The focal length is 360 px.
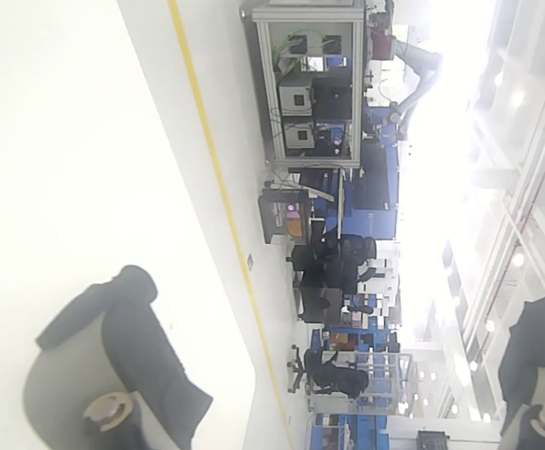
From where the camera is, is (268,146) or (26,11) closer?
(26,11)

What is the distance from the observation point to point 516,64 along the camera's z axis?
7094mm

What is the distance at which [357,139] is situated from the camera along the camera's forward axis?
3.54 meters

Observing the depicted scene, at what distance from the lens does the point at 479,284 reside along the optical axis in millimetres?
7215

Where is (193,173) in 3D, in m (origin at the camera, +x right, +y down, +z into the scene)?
(-0.402, -0.248, 2.263)

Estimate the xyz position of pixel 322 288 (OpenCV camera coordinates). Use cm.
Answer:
(74.4, 93.0, 500.5)

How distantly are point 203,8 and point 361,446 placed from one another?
6888mm

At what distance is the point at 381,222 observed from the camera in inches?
193.66

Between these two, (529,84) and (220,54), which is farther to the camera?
(529,84)

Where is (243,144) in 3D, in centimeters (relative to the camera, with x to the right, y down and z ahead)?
(-17.1, -58.5, 314.7)

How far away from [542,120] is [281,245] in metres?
5.61

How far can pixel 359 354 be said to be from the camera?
6.26 m

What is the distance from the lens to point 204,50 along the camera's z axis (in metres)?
2.48

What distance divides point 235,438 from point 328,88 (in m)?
3.49

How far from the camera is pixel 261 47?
322.1 cm

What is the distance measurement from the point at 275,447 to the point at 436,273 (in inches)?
198.58

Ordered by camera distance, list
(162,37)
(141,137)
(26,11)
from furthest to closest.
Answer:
1. (162,37)
2. (141,137)
3. (26,11)

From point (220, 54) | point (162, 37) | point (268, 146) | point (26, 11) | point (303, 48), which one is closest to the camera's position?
point (26, 11)

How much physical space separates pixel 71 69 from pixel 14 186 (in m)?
0.13

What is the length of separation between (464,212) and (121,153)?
8184mm

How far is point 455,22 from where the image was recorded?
7.68m

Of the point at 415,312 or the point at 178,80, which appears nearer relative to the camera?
the point at 178,80

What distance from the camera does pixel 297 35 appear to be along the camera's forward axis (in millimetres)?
3192
